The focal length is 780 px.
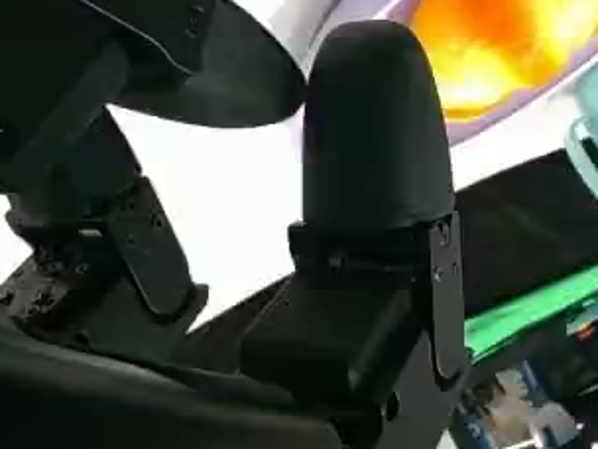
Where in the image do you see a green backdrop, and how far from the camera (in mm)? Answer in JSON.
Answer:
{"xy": [571, 288], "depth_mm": 1013}

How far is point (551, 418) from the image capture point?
3910mm

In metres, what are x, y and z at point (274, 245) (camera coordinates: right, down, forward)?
(-0.015, 0.014, 0.512)

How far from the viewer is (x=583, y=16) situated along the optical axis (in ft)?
0.876

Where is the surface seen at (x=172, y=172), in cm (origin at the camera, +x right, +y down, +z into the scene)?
(-5.3, -2.2, 33.5)

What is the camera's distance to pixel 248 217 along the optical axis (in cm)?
43.3

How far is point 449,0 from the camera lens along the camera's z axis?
27.1 cm

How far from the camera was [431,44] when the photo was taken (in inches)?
11.03

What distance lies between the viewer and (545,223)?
97.9 centimetres

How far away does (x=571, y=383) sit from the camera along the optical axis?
3703mm

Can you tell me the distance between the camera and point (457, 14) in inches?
10.63
